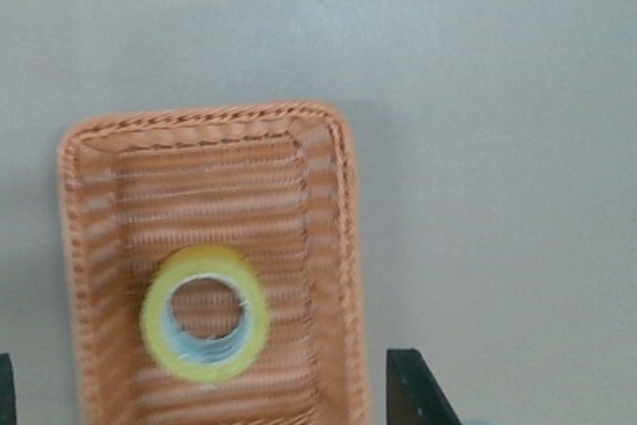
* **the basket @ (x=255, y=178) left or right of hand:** Right
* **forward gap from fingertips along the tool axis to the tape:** 388 mm
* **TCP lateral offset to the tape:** 33 mm left
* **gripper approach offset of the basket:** 419 mm
